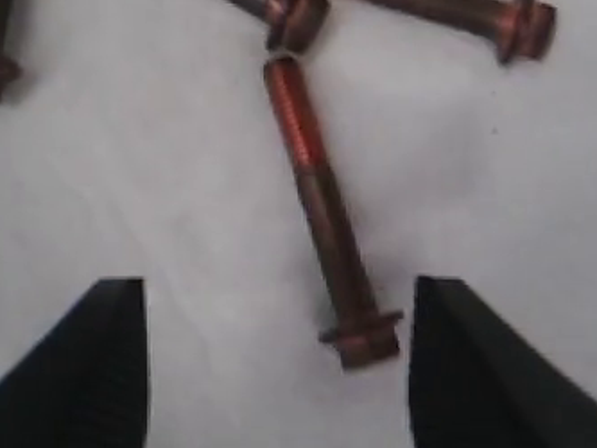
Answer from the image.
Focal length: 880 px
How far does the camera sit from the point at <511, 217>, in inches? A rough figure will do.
8 inches.
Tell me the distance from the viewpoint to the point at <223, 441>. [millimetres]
The camera is 190 millimetres from the point at <223, 441>.
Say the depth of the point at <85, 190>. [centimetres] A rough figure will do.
Around 19 centimetres.
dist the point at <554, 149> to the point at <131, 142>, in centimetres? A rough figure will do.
Around 10 centimetres, point to point.
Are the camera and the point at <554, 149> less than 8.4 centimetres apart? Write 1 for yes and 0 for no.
0
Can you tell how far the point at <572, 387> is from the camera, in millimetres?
92 millimetres or so.
